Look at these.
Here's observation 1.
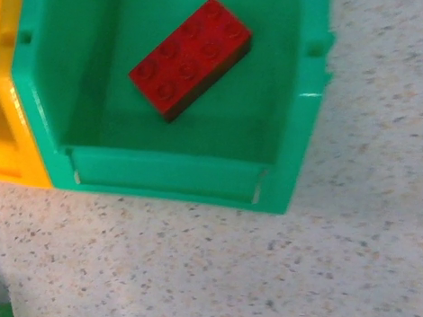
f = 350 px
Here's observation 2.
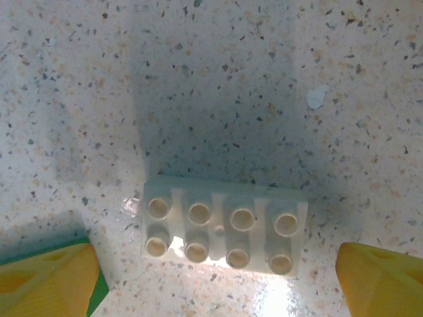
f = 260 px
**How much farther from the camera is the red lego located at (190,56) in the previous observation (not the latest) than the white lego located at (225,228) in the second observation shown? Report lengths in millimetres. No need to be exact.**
89

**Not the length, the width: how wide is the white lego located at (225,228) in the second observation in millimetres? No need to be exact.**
33

